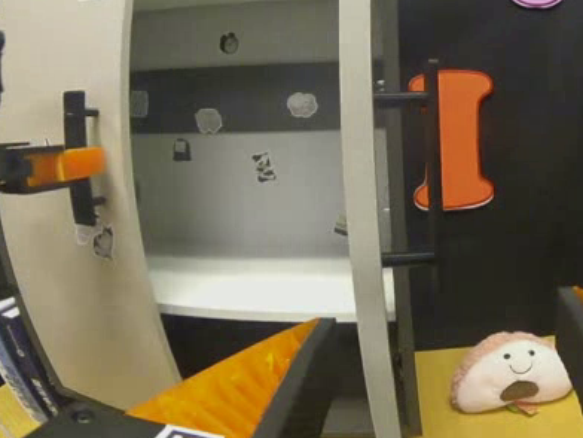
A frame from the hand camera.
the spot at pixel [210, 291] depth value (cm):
58.6
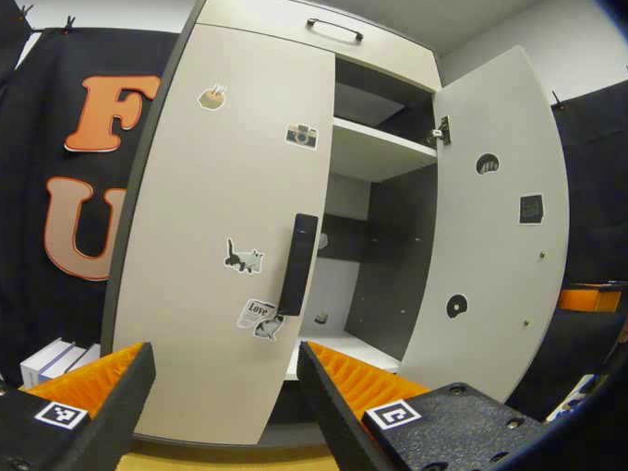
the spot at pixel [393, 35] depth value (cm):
54.7
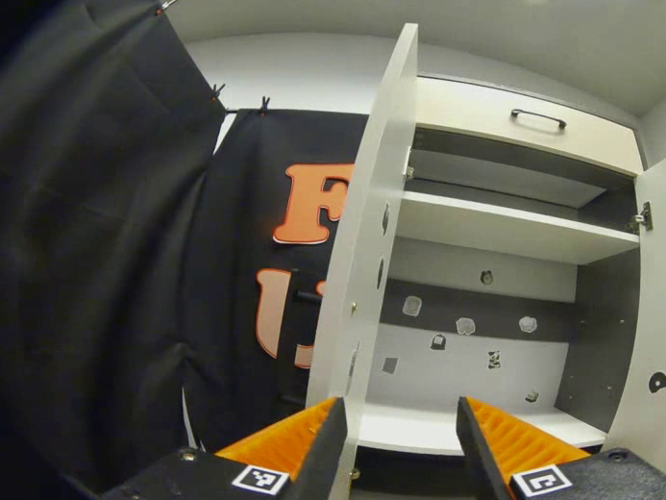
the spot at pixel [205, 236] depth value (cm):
32.4
